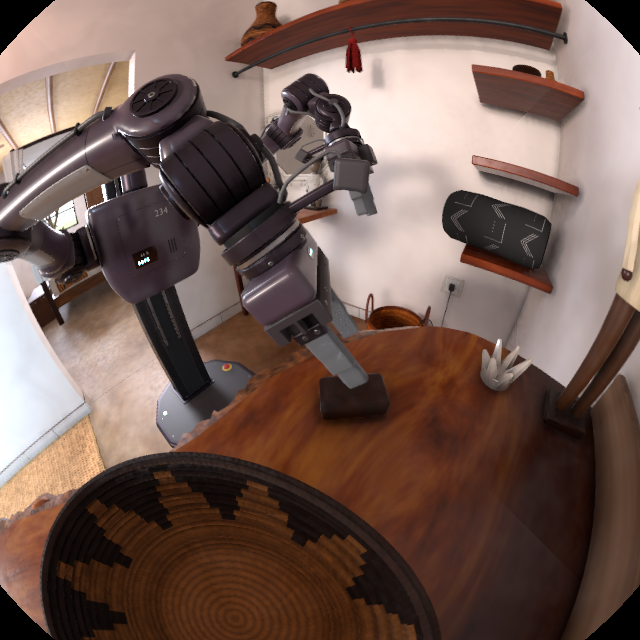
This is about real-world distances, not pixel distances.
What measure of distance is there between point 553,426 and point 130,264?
889 mm

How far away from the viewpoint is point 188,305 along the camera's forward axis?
1593mm

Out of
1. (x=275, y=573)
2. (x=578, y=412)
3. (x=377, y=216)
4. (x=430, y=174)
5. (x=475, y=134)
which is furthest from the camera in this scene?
(x=377, y=216)

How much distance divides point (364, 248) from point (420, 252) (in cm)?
38.1

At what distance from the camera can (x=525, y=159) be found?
729 mm

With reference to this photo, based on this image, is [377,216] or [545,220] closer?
[545,220]

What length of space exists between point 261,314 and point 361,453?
0.212 meters

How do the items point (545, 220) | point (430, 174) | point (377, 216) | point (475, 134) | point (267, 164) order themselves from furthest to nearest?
point (267, 164) → point (377, 216) → point (430, 174) → point (475, 134) → point (545, 220)

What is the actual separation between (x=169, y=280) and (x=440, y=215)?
4.257 feet

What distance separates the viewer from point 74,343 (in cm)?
165.9

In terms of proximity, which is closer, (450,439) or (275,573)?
(275,573)

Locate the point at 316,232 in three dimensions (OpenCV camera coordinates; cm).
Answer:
(-2.6, -63.8, 175.1)

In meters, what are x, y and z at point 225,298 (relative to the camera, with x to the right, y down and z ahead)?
(-0.736, -0.167, 1.852)

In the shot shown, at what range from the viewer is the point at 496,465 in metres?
0.224

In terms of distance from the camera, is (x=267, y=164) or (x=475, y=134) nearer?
(x=475, y=134)

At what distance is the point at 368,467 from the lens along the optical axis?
252mm

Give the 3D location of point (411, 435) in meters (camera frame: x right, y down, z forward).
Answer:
(0.117, 0.147, 0.282)

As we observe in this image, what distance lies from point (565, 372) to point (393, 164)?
4.207ft

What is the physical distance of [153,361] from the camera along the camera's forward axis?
1.515 metres

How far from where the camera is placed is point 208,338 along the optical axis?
5.671ft

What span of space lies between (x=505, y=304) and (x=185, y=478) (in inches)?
61.10

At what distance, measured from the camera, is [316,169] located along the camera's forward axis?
4.497ft

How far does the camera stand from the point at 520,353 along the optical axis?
89.6 centimetres
